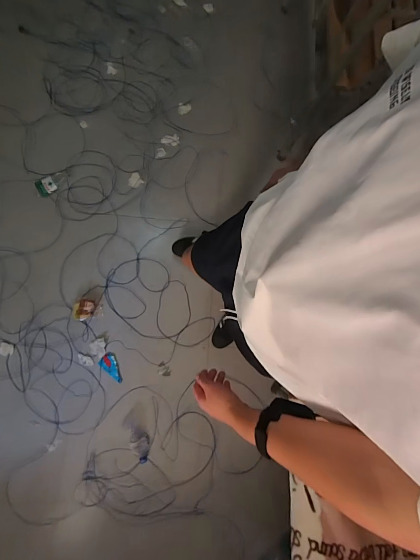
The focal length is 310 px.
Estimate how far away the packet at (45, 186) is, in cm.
160.6
